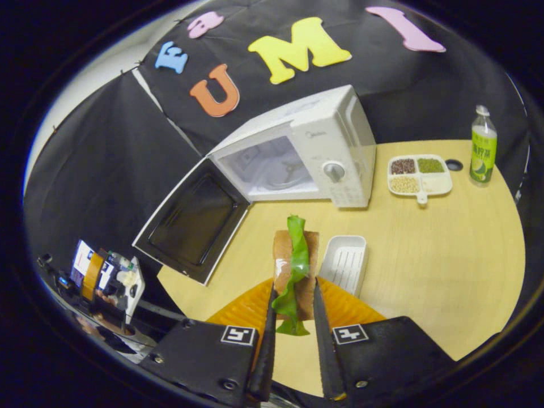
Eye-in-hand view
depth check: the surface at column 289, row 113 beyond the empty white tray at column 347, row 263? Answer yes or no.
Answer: Yes
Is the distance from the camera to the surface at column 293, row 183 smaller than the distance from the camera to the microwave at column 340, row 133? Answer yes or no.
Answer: No
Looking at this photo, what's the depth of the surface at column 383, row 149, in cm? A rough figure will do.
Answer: 48 cm
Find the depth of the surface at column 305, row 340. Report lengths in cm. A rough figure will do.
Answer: 22 cm
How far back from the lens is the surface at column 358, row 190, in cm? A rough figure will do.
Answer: 32 cm
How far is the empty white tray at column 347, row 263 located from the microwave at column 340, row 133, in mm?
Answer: 244 mm
